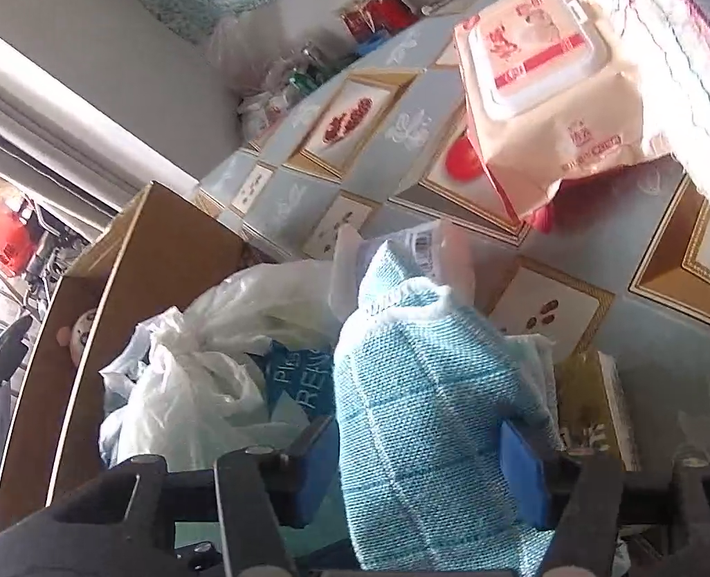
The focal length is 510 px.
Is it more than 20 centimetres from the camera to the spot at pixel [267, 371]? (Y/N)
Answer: Y.
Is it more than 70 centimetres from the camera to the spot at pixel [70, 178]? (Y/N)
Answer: Y.
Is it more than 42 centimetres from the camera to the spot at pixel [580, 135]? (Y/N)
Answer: N.
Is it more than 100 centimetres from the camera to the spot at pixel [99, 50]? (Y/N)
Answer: Y.
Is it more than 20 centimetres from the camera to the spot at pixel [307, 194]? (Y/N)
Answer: Y.
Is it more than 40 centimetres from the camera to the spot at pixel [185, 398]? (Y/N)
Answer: N.
